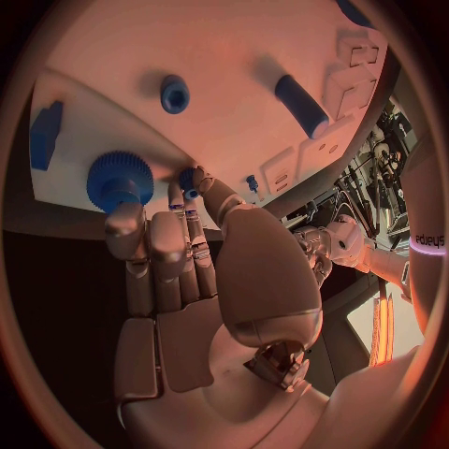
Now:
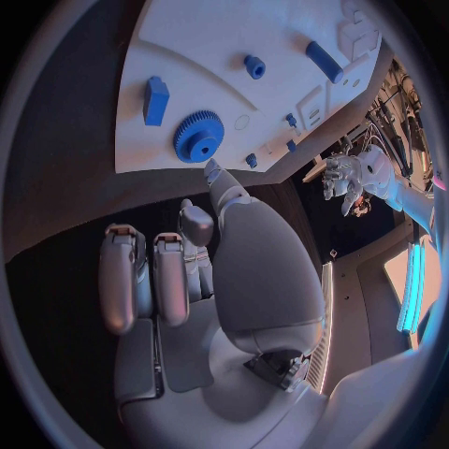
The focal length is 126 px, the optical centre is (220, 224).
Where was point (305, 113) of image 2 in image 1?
[270, 177]
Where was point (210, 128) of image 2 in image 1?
[132, 177]
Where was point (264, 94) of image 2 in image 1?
[211, 142]
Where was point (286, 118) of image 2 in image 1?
[247, 180]
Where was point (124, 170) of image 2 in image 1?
[44, 197]
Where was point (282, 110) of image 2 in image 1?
[240, 170]
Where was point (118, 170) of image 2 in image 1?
[37, 195]
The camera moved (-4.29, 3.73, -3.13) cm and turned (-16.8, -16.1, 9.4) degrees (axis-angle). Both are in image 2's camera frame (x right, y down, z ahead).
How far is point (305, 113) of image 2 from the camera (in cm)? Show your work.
In image 1: (270, 177)
Lens distortion: too large to triangulate
Depth: about 16.1 cm
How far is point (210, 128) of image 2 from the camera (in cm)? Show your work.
In image 1: (132, 177)
Lens distortion: too large to triangulate
Depth: about 12.1 cm
